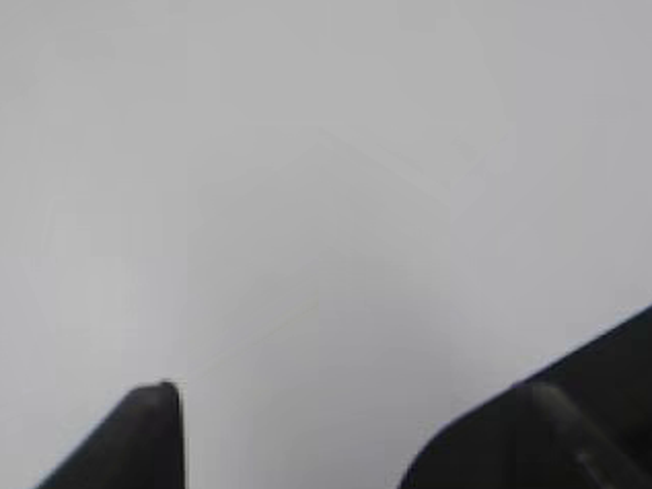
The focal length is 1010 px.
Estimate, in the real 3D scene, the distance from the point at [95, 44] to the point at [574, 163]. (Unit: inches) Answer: 6.8 in
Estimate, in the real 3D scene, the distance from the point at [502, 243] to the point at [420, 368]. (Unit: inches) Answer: 2.0 in
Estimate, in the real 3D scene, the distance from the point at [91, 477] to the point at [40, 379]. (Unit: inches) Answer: 9.4 in
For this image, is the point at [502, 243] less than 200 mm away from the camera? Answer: no
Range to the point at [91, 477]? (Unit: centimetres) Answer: 9.5 cm
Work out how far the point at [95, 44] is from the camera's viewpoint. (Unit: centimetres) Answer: 35.2 cm
